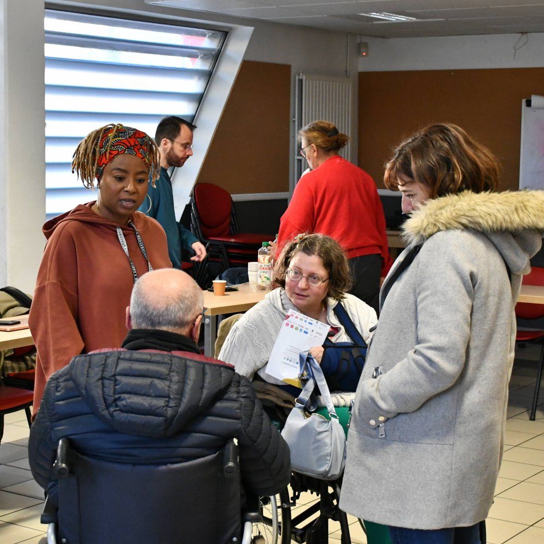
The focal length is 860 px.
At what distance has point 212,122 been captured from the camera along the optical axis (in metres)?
8.21

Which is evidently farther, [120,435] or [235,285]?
[235,285]

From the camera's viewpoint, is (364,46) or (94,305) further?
(364,46)

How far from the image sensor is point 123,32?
726 cm

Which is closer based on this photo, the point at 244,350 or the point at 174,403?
the point at 174,403

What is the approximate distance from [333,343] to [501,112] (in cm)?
675

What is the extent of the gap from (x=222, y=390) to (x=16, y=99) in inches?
163

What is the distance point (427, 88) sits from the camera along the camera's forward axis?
9.52 metres

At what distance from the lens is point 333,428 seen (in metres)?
2.60

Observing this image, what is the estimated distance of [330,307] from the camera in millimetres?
3077

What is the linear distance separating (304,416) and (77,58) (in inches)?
202

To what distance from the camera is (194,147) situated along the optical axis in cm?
821

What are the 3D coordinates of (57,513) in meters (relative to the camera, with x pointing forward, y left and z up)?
(1.99, 0.50, -0.56)

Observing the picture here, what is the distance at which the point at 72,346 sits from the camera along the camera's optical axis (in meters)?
2.40

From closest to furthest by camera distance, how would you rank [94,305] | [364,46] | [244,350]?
[94,305], [244,350], [364,46]

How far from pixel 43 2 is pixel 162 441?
449 cm

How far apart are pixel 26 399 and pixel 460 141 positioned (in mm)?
2493

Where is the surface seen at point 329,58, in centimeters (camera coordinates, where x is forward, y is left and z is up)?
(951, -63, 236)

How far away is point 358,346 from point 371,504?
0.95 m

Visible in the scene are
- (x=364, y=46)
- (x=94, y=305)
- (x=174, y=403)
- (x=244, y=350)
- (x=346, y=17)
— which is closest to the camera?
(x=174, y=403)

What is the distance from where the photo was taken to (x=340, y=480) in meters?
2.77

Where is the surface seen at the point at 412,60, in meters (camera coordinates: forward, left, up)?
(9.62, -1.57, 2.36)

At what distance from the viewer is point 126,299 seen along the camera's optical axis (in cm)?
254
